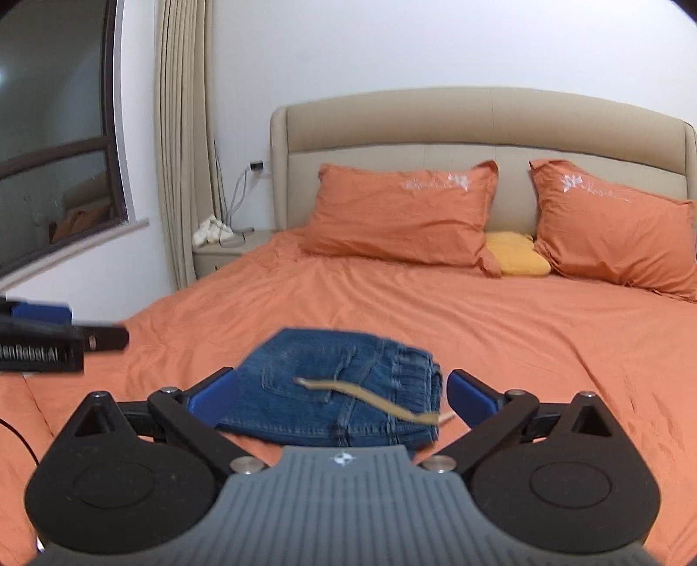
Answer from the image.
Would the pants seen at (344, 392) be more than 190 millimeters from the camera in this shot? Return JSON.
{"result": true}
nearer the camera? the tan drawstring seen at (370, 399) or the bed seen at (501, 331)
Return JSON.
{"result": "tan drawstring"}
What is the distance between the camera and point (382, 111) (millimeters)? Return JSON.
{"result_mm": 1194}
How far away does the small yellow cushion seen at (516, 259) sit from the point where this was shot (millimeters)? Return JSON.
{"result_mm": 904}
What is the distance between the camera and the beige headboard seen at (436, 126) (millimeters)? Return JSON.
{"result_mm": 1130}
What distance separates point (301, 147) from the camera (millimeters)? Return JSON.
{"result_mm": 1423}
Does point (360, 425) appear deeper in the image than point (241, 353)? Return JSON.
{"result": false}
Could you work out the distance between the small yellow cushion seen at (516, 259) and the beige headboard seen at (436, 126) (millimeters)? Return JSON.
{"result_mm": 625}
